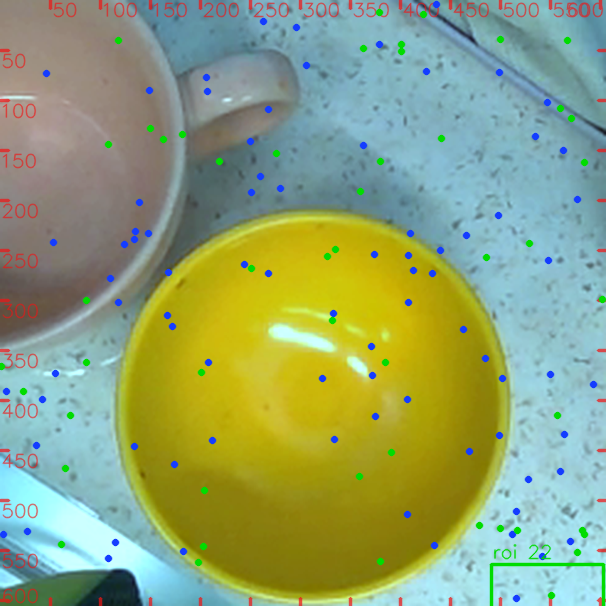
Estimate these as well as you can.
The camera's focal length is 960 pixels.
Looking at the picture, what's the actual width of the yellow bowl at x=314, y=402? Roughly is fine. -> 110 millimeters
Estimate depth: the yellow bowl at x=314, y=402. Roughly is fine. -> 316 millimeters
